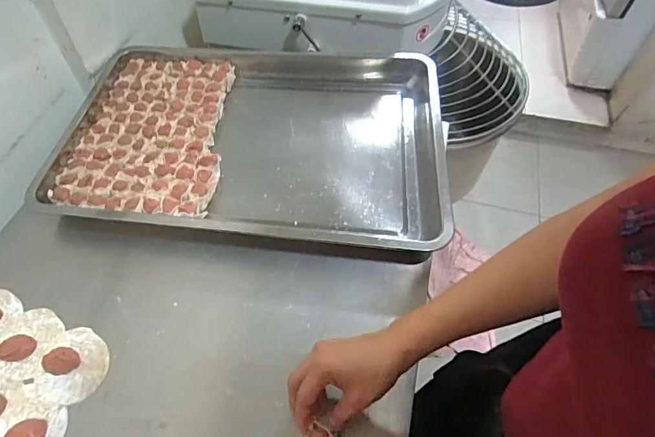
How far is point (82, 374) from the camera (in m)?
0.473
